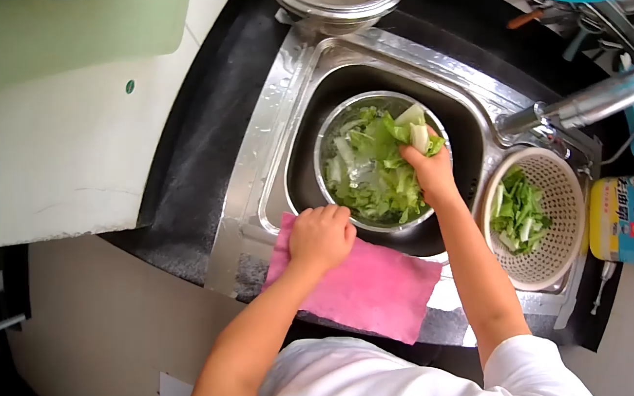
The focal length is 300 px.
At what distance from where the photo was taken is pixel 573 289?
495 millimetres

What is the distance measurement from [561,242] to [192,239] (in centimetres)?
78.4

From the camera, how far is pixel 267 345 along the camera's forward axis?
0.321 meters

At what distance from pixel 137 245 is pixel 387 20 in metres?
0.616

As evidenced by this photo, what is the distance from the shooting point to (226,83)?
470 millimetres

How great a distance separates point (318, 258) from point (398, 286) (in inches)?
6.14

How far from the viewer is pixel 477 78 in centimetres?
48.7

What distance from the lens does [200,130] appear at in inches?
18.59

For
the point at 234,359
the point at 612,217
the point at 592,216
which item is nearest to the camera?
the point at 234,359

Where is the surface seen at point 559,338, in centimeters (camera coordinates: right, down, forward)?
(56.9, 36.6, 49.6)

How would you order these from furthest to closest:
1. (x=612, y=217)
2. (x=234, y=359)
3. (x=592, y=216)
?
(x=592, y=216), (x=612, y=217), (x=234, y=359)

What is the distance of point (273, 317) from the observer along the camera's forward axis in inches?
13.46

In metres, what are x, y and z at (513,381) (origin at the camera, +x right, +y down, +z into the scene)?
(0.176, 0.184, 0.201)

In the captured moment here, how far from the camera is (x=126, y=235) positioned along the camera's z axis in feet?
1.499

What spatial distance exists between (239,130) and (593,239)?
803 mm

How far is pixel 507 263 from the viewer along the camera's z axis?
576 millimetres

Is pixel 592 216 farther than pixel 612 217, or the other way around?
pixel 592 216

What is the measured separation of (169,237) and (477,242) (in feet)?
1.582

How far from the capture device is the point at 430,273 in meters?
0.481

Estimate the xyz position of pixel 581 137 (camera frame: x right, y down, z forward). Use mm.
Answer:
(644, -140, 514)

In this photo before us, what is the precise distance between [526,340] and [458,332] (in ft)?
0.848

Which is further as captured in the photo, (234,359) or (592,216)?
(592,216)
